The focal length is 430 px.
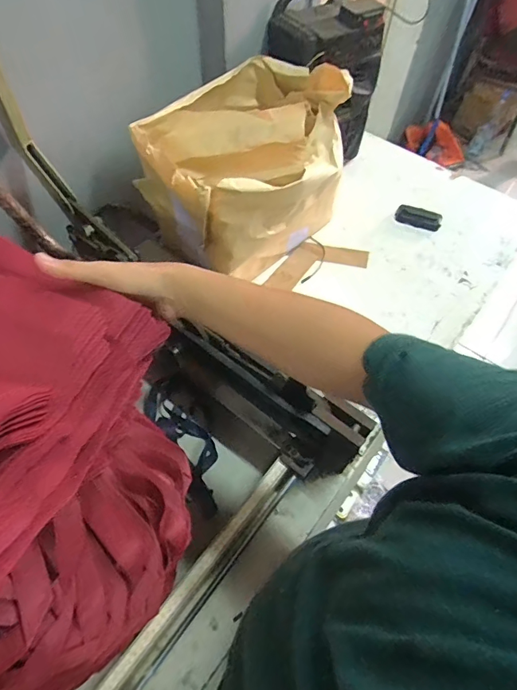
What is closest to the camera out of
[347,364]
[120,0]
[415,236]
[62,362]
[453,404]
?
[453,404]

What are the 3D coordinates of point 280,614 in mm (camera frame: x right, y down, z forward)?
(17, 210, 332)

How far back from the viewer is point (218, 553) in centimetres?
58.5

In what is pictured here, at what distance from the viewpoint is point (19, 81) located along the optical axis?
67.6 cm

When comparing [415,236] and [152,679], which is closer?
[152,679]

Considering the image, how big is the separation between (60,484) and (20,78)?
2.192ft

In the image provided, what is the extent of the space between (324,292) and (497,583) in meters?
0.778

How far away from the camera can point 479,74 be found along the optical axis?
2.232 m

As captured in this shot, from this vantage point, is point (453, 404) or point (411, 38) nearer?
point (453, 404)

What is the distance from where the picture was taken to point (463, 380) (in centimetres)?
31.4

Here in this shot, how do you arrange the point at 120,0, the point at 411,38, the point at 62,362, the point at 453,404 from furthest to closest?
the point at 411,38 → the point at 120,0 → the point at 62,362 → the point at 453,404

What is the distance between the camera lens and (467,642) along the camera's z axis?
0.591 ft

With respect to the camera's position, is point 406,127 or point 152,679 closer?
point 152,679

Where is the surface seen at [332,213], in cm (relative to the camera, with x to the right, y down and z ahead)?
(17.6, -31.2, 101.7)

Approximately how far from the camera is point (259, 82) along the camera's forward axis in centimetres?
89.1

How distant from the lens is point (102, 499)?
0.415 meters

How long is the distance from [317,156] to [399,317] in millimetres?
376

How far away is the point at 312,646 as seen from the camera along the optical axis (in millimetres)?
246

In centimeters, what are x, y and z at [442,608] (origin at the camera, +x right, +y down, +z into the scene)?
(8.5, 12.2, 19.8)

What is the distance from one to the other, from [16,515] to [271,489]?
1.259ft

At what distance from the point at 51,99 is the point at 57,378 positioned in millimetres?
618

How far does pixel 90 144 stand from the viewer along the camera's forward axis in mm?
814

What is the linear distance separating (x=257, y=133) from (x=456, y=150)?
6.737 feet
